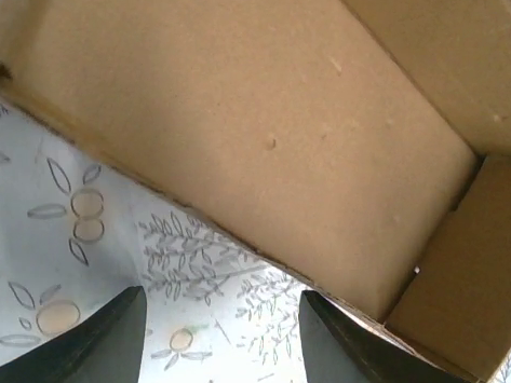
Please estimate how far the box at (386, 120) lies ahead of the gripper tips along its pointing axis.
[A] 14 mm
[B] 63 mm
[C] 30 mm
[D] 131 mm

B

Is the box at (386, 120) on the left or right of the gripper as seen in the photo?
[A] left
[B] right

B

